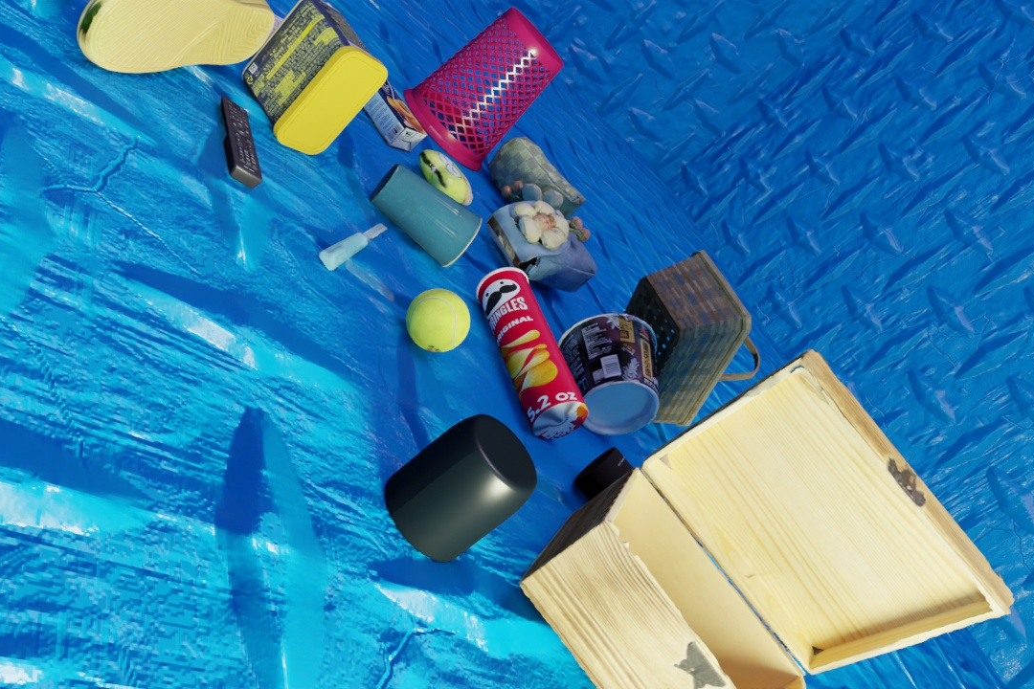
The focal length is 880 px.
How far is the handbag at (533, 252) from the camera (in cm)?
133.4
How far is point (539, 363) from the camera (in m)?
1.012
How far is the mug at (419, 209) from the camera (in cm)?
107.2
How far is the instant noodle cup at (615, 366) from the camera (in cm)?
114.1
